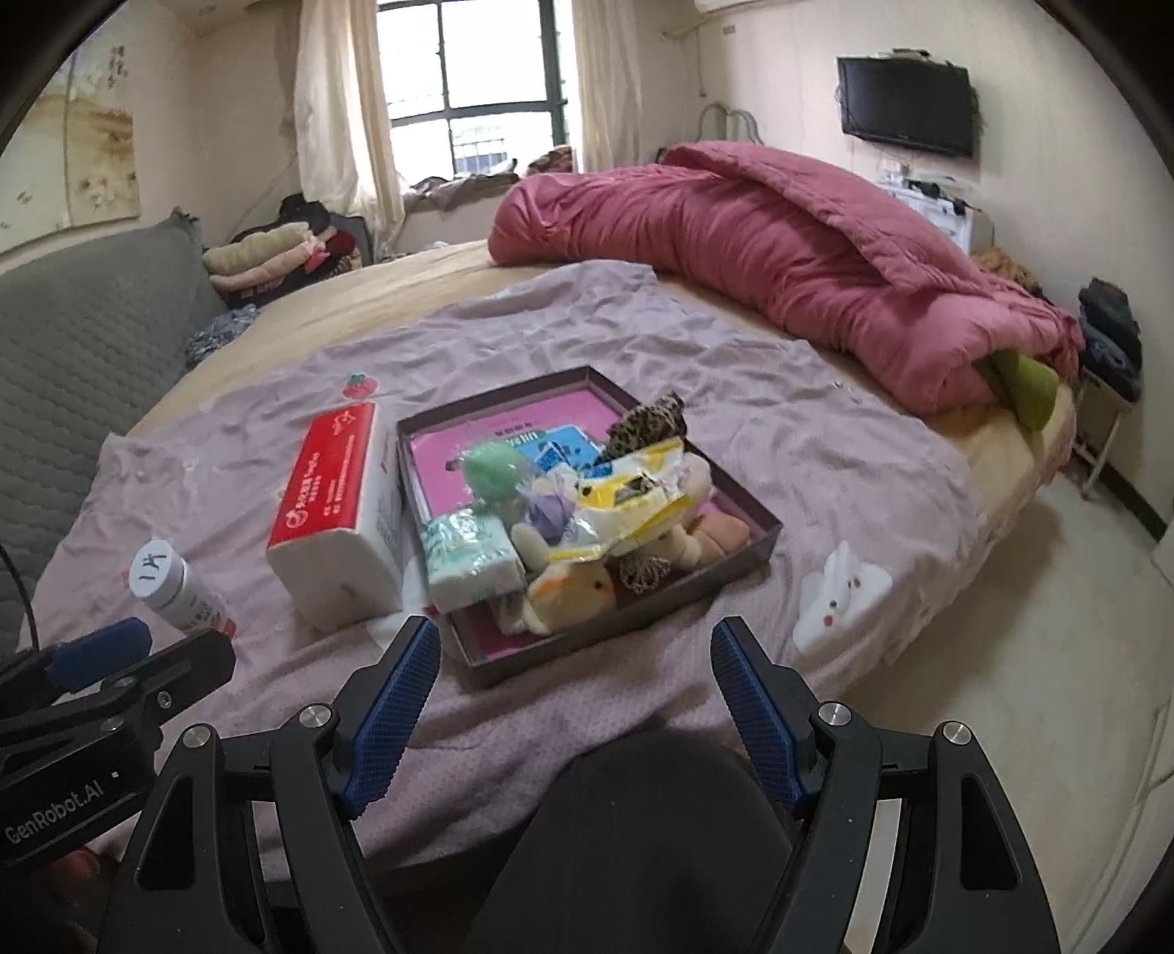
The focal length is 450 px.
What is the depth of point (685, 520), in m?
0.284
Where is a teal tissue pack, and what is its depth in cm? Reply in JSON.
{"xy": [470, 558], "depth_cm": 24.8}
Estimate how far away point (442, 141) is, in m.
2.546
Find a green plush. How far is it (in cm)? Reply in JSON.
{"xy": [494, 470], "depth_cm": 29.1}
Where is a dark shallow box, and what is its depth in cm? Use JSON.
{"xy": [734, 569], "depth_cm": 28.7}
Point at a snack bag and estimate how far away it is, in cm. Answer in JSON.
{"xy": [635, 507], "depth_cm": 22.7}
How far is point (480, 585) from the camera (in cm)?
24.6
